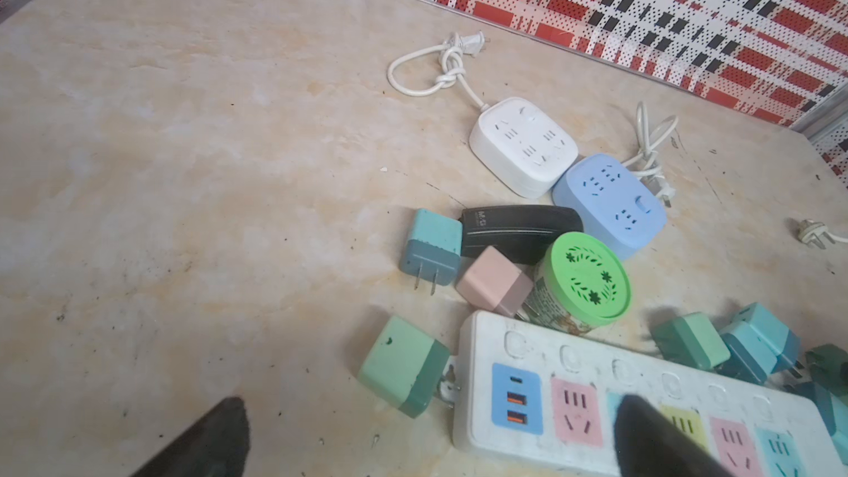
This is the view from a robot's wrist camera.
In the left-right direction, how far is the white power strip located at [543, 384] from the fingers? -> 7.5cm right
How far into the scene is the white socket block located at [521, 145], counting from the camera? -> 37.8cm
Along the gripper's pointing direction, would the white power strip located at [543, 384] lie beyond a 24cm advance? -> no
Say whether the white socket block located at [521, 145] is left of the gripper. -> no
